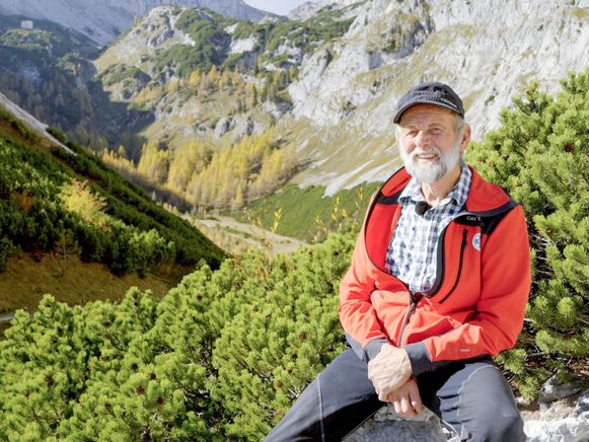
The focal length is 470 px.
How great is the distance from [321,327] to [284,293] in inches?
42.2

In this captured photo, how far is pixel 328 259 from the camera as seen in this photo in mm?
5462

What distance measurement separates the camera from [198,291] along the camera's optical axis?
6.38 meters

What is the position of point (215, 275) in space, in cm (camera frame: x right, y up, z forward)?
(-115, -79, 690)

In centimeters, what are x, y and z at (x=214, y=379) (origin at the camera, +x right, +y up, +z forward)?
(-91, -181, 539)

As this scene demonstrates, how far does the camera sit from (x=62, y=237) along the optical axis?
583 inches

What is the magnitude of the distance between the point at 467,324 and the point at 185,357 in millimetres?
3494

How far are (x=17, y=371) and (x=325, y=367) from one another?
15.5 ft

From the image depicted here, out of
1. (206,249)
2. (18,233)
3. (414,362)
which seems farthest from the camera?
(206,249)

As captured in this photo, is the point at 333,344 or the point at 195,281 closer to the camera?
the point at 333,344

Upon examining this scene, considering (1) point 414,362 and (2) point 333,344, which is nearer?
(1) point 414,362

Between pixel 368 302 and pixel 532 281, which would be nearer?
pixel 368 302

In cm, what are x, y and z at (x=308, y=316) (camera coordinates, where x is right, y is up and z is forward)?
(15, -100, 492)

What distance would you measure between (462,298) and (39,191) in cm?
1596

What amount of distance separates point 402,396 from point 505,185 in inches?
120

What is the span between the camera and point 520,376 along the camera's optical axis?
4603 mm

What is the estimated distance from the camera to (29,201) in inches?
590

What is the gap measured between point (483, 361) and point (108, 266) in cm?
1527

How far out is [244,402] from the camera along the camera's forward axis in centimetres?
464

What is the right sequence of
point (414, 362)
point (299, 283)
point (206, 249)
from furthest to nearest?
point (206, 249) > point (299, 283) > point (414, 362)

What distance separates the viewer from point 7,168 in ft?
51.6

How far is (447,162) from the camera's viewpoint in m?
3.39

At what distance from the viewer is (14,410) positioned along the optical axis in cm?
528
